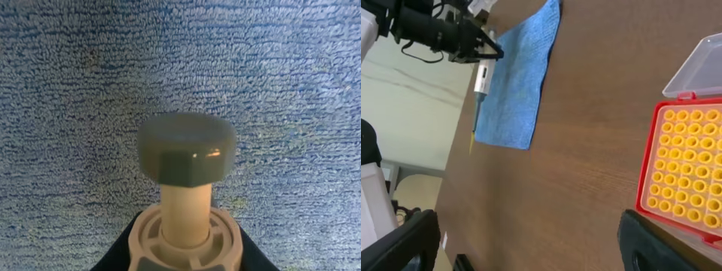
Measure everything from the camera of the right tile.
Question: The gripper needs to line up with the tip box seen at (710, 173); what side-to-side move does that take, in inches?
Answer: Right 4.2 inches.

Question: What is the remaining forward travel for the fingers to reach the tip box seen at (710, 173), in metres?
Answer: 0.047 metres.

